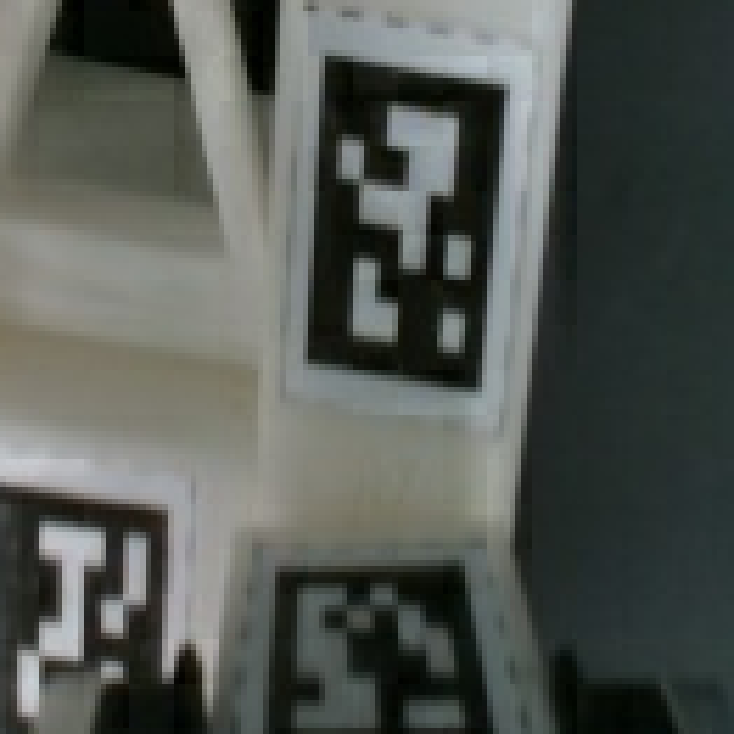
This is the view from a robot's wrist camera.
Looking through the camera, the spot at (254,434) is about 4.4 inches away.
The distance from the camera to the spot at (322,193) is 4.0 inches.
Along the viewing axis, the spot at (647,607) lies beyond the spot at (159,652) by 4.4 inches.
